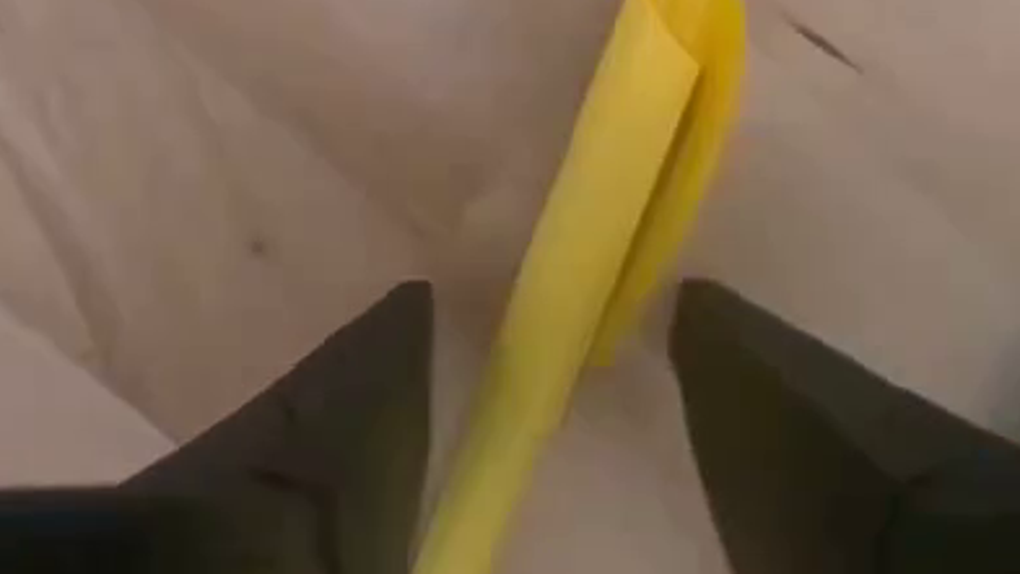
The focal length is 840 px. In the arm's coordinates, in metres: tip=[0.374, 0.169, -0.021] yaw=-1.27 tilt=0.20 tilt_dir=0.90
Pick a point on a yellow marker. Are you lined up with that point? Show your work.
Yellow marker: at (621, 196)
Spot straight below the gripper: (564, 316)
Gap right in the image ~ 0.006 m
Gap up in the image ~ 0.019 m
Image right, in the arm's axes = (cos(yaw), sin(yaw)) = (cos(-1.27), sin(-1.27)) = (0.296, -0.955)
Image up, in the arm's axes = (-sin(yaw), cos(yaw)) = (0.955, 0.296)
Move = gap right * image right + gap up * image up = 0.006 * (0.296, -0.955) + 0.019 * (0.955, 0.296) = (0.020, 0.000) m
Target = tip + move = (0.374, 0.169) + (0.020, 0.000) = (0.394, 0.169) m
Length of the move = sqrt(0.020**2 + 0.000**2) = 0.02000 m
Lined up (within 0.02 m)? 0.02000 >= 0.02, so no
